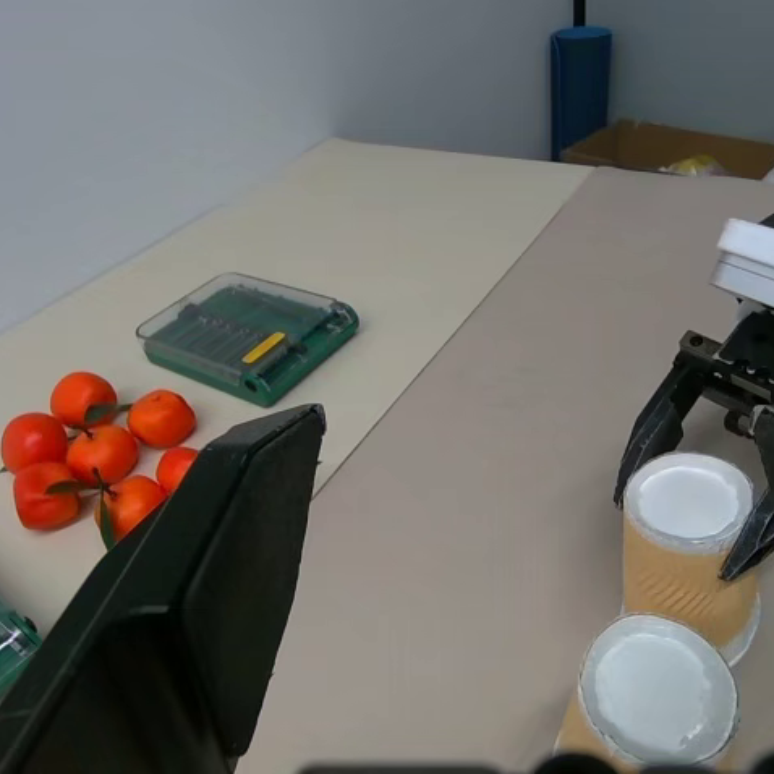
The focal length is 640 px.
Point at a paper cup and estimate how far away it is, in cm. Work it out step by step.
Pixel: (656, 693)
Endpoints: (580, 675), (736, 726)
Size in the image = sqrt((736 - 580)^2 + (726 - 675)^2) = 164 px
Real size: about 4.7 cm
Depth = focal length * real size / size in the image = 640 * 4.7 / 164 = 18.3 cm
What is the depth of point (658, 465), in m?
0.27
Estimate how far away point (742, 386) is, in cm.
27.2
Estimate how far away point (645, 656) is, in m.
0.20
